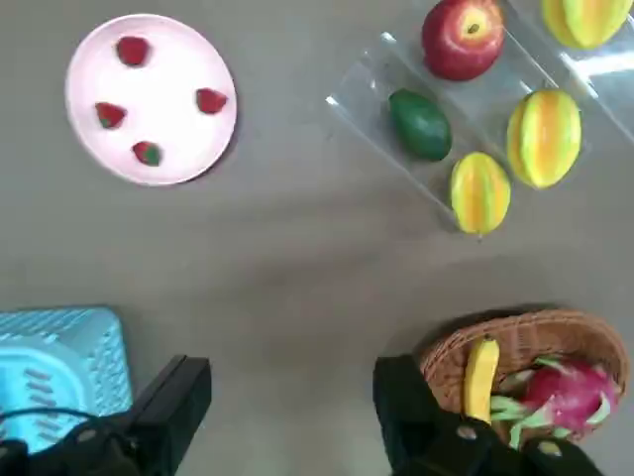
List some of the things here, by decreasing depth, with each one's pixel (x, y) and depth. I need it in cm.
- brown wicker basket: [521, 339]; 60.8 cm
- yellow banana: [483, 358]; 56.2 cm
- pink dragon fruit: [566, 395]; 54.9 cm
- clear plastic tray: [604, 72]; 53.0 cm
- clear plastic tray: [478, 110]; 52.7 cm
- red strawberry: [148, 153]; 48.6 cm
- pink plate: [158, 97]; 47.9 cm
- red strawberry: [209, 100]; 47.2 cm
- red strawberry: [110, 115]; 46.9 cm
- yellow star fruit: [479, 186]; 46.5 cm
- red strawberry: [132, 51]; 45.2 cm
- green avocado: [424, 130]; 44.6 cm
- yellow star fruit: [544, 131]; 39.8 cm
- blue plastic basket: [75, 358]; 39.4 cm
- red apple: [462, 40]; 35.6 cm

